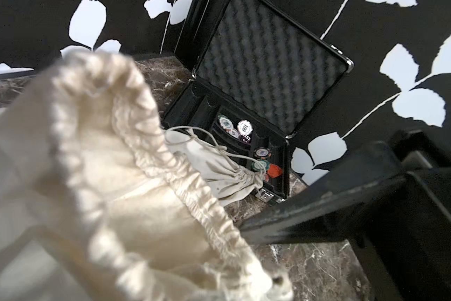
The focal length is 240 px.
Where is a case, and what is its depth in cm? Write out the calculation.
Location: (268, 72)
Endpoints: (199, 56), (310, 113)
Span in pixels = √((310 − 199)² + (113 − 56)²) = 125 px
True span ≈ 30.3 cm
Depth = focal length × true span / span in pixels = 240 × 30.3 / 125 = 58.2 cm
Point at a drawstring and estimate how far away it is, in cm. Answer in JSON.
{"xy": [261, 165], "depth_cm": 52.6}
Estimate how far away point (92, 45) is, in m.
0.52
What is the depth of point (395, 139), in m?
0.12
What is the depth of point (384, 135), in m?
0.53
